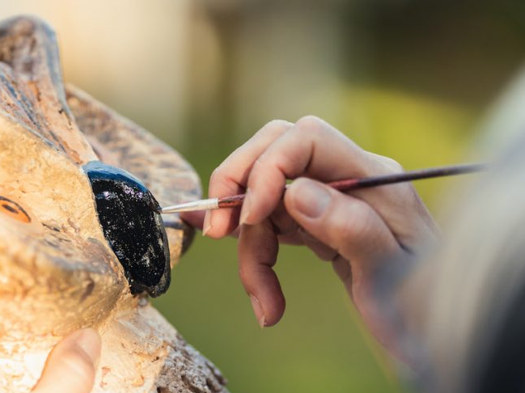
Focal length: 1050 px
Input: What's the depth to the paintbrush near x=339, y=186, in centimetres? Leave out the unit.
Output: 37.1
